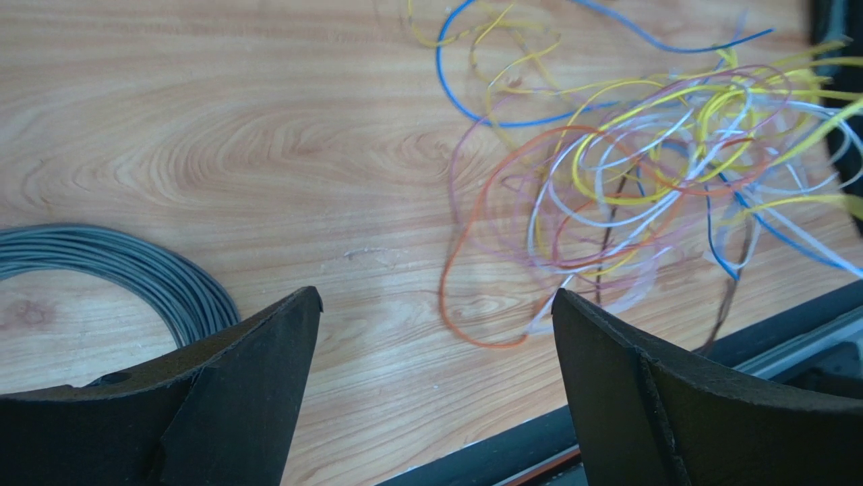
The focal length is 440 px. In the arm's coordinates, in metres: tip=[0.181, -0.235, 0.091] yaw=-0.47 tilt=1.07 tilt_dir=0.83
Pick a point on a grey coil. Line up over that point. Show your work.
Grey coil: at (94, 250)
Going straight down, the gripper lands at: (363, 303)
Offset right in the picture ≈ -0.112 m
Offset up in the picture ≈ 0.019 m
Picture right, in the arm's axes = (cos(yaw), sin(yaw)) = (cos(-0.47), sin(-0.47)) = (0.892, -0.453)
Picture up, in the arm's axes = (-sin(yaw), cos(yaw)) = (0.453, 0.892)
Move = offset right × picture right + offset up × picture up = -0.112 × (0.892, -0.453) + 0.019 × (0.453, 0.892) = (-0.091, 0.068) m
New position = tip + move = (0.181, -0.235) + (-0.091, 0.068) = (0.090, -0.167) m
Distance to move = √((-0.091)² + 0.068²) = 0.114 m
Already lined up (within 0.02 m)? 0.114 ≥ 0.02, so no
